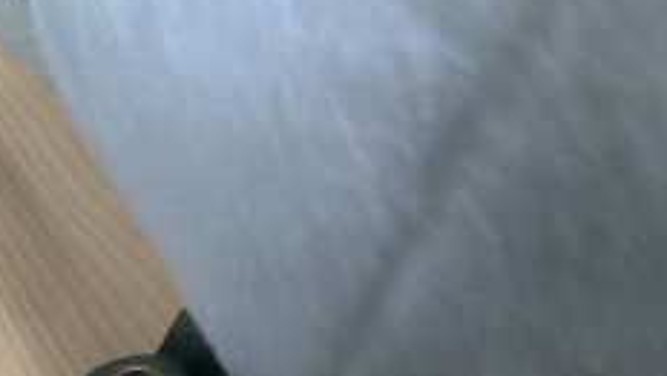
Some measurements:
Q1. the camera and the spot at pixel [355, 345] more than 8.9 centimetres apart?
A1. no

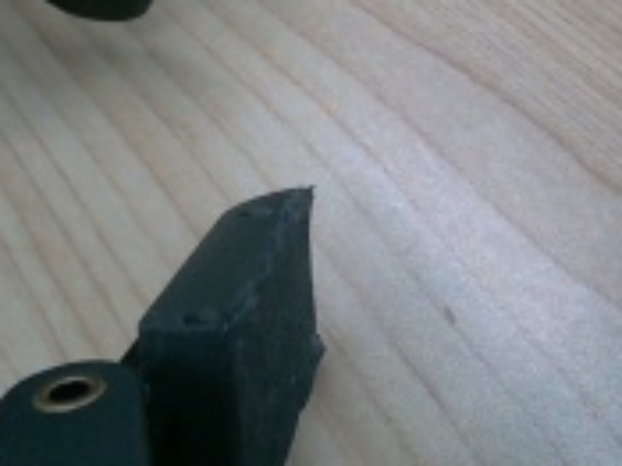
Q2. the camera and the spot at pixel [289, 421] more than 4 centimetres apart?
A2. yes

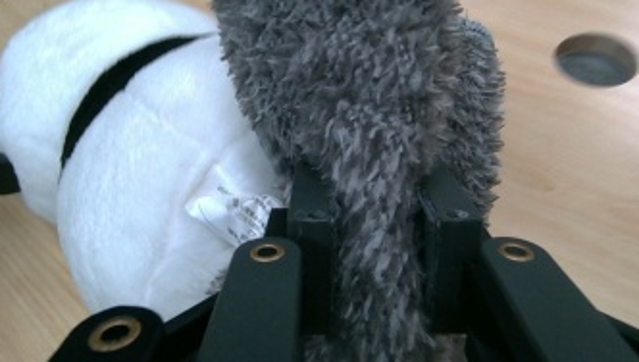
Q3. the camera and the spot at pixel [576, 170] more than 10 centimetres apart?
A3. yes

